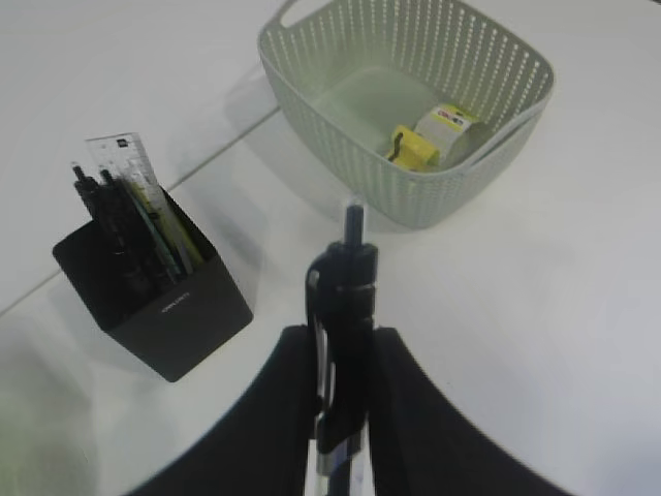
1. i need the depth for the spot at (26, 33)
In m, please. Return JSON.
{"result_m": 0.583}
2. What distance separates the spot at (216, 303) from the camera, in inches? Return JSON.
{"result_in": 12.9}
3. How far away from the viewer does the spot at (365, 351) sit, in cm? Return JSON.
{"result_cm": 11.2}
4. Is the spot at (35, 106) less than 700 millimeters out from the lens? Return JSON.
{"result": true}
